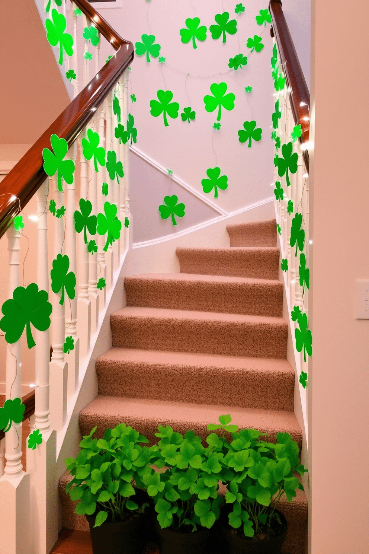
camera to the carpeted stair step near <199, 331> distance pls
approx. 249cm
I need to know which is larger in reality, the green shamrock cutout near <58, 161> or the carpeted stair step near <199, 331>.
the carpeted stair step
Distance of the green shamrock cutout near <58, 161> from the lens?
approx. 195cm
